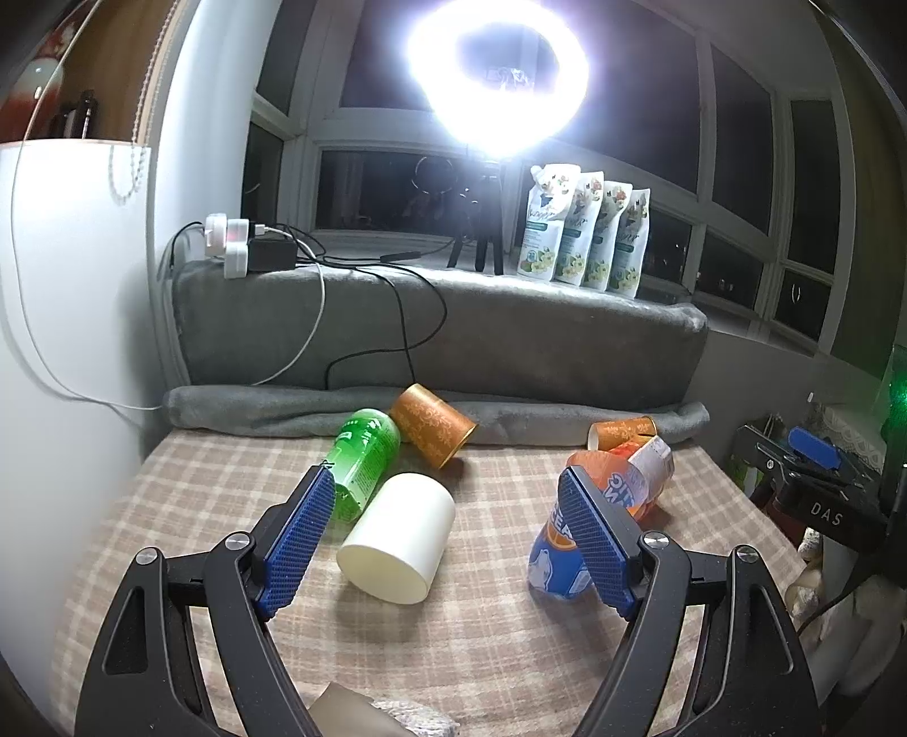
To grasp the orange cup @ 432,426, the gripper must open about 57mm.
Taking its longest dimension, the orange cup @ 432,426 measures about 86mm.
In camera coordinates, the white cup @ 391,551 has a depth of 212mm.
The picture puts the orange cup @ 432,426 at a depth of 366mm.
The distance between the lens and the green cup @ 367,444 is 339mm.
